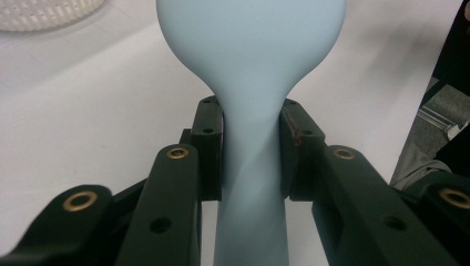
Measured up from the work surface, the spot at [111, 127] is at 0.00m.
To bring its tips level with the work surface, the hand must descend 0.07m.
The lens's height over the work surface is 0.16m.
